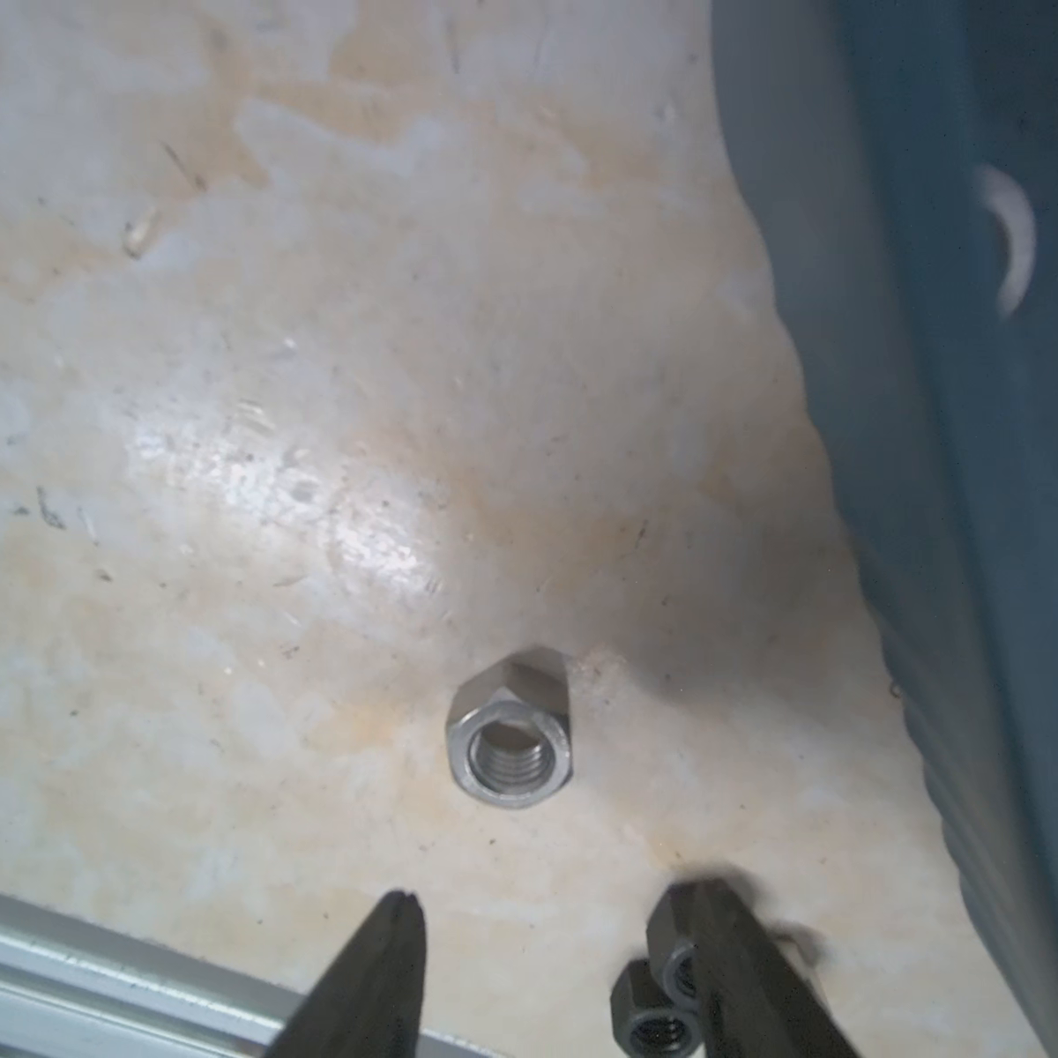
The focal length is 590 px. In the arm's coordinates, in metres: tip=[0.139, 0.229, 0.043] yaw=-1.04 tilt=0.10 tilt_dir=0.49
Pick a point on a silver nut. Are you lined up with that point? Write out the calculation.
Silver nut: at (505, 729)
Going straight down, the gripper lands at: (565, 784)
Error right in the picture ≈ -0.012 m
Error up in the picture ≈ 0.007 m
Picture right, in the arm's axes = (cos(yaw), sin(yaw)) = (cos(-1.04), sin(-1.04)) = (0.506, -0.862)
Picture up, in the arm's axes = (-sin(yaw), cos(yaw)) = (0.862, 0.506)
Move = error right · picture right + error up · picture up = -0.012 · (0.506, -0.862) + 0.007 · (0.862, 0.506) = (0.000, 0.014) m
Goal = tip + move = (0.139, 0.229) + (0.000, 0.014) = (0.139, 0.243) m
Distance to move = √(0.000² + 0.014²) = 0.014 m
Lined up (within 0.02 m)? 0.014 < 0.02, so yes
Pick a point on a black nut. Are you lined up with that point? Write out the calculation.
Black nut: at (670, 920)
Going straight down, the gripper lands at: (565, 784)
Error right in the picture ≈ 0.025 m
Error up in the picture ≈ -0.042 m
Picture right, in the arm's axes = (cos(yaw), sin(yaw)) = (cos(-1.04), sin(-1.04)) = (0.506, -0.862)
Picture up, in the arm's axes = (-sin(yaw), cos(yaw)) = (0.862, 0.506)
Move = error right · picture right + error up · picture up = 0.025 · (0.506, -0.862) + (-0.042) · (0.862, 0.506) = (-0.024, -0.043) m
Goal = tip + move = (0.139, 0.229) + (-0.024, -0.043) = (0.115, 0.186) m
Distance to move = √((-0.024)² + (-0.043)²) = 0.049 m
Lined up (within 0.02 m)? 0.049 ≥ 0.02, so no
